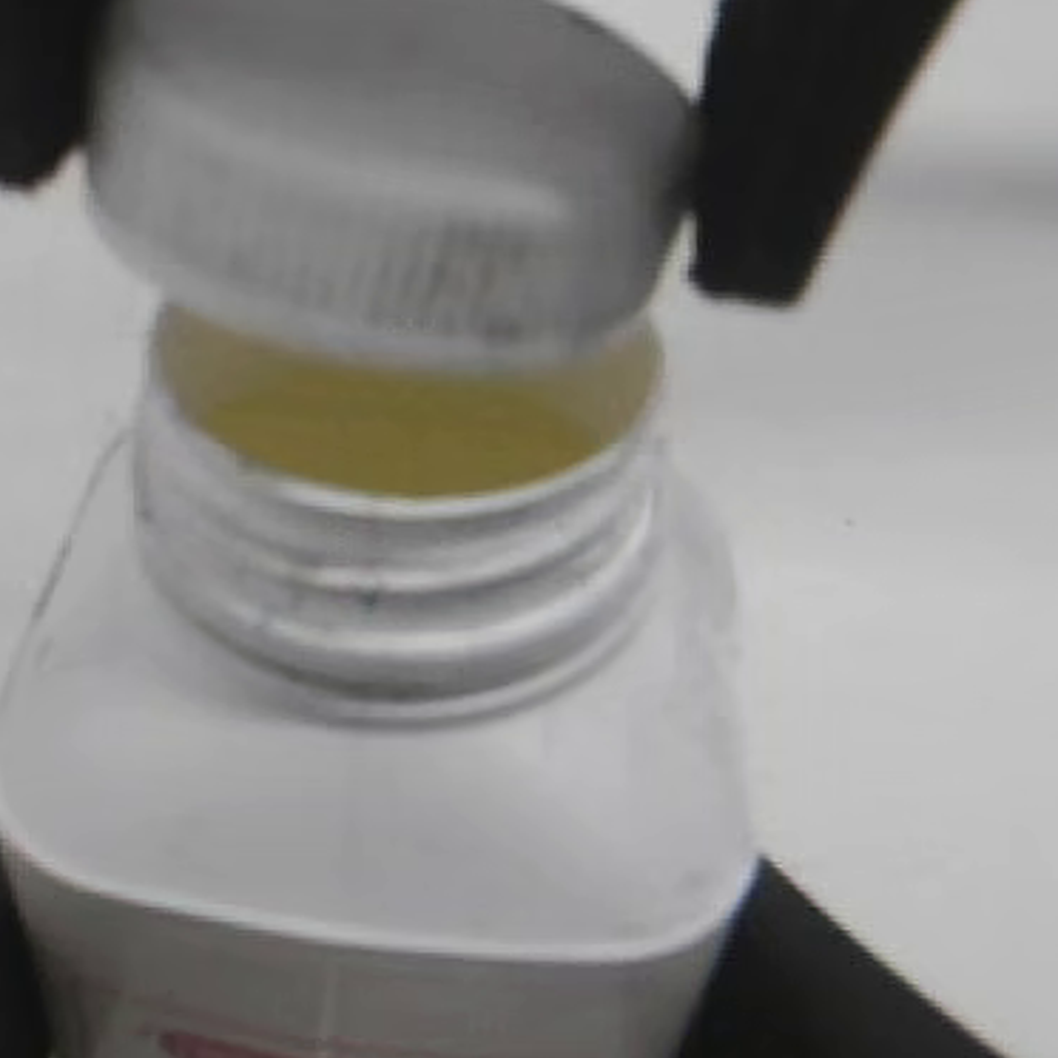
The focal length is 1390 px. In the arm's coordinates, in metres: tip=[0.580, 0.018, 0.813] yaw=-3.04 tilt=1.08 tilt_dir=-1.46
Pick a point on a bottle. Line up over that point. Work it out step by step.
Bottle: at (385, 840)
Spot straight below the gripper: (358, 946)
Error right in the picture ≈ 0.002 m
Error up in the picture ≈ -0.004 m
Picture right, in the arm's axes = (cos(yaw), sin(yaw)) = (cos(-3.04), sin(-3.04)) = (-0.995, -0.101)
Picture up, in the arm's axes = (-sin(yaw), cos(yaw)) = (0.101, -0.995)
Move = error right × picture right + error up × picture up = 0.002 × (-0.995, -0.101) + (-0.004) × (0.101, -0.995) = (-0.002, 0.004) m
New position = tip + move = (0.580, 0.018) + (-0.002, 0.004) = (0.578, 0.022) m
Distance to move = √((-0.002)² + 0.004²) = 0.004 m
Lined up already (within 0.02 m)? 0.004 < 0.02, so yes
